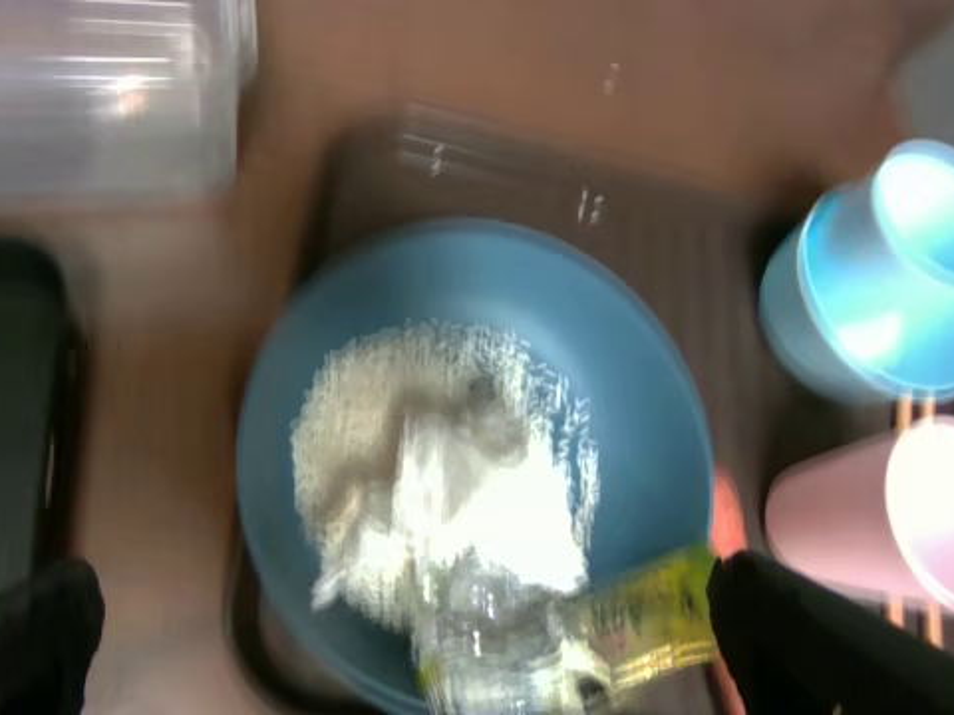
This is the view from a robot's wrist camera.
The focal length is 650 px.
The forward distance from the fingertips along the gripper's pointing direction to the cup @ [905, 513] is 13.6 cm.
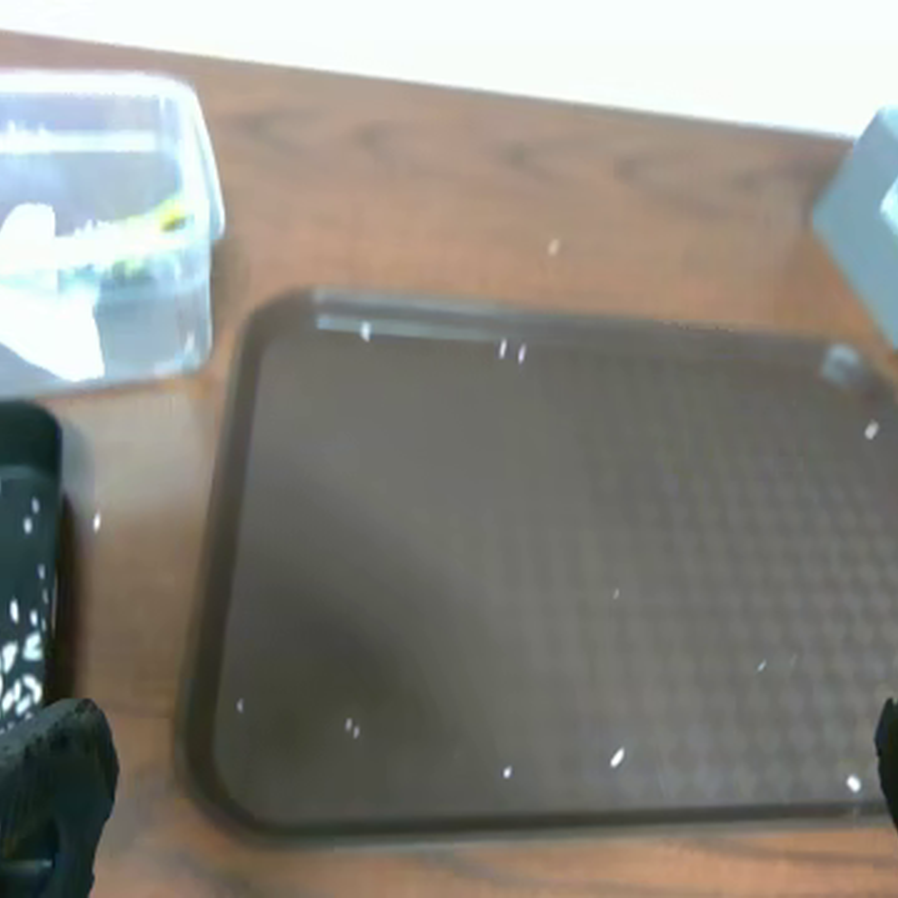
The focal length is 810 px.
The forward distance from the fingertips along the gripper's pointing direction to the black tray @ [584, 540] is 28.7 cm.
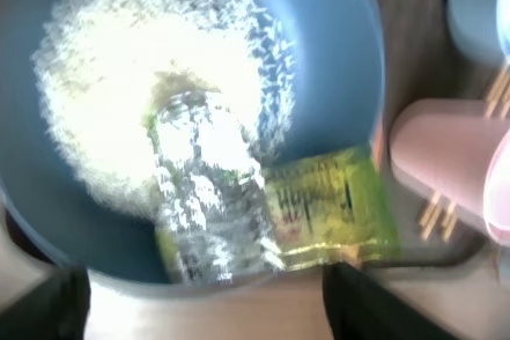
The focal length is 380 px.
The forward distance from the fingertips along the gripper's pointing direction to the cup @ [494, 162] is 11.0 cm.
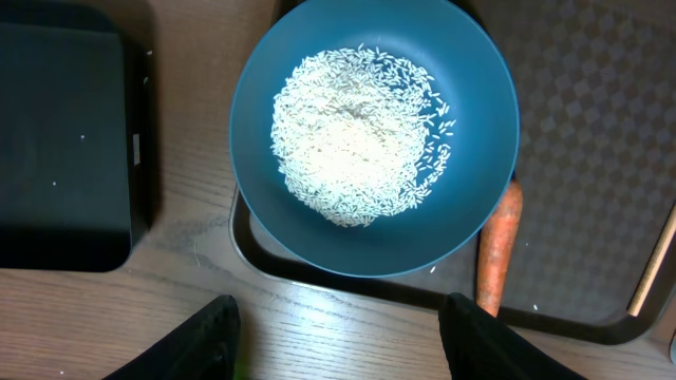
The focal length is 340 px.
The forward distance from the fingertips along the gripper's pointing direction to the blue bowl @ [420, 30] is 20.8 cm.
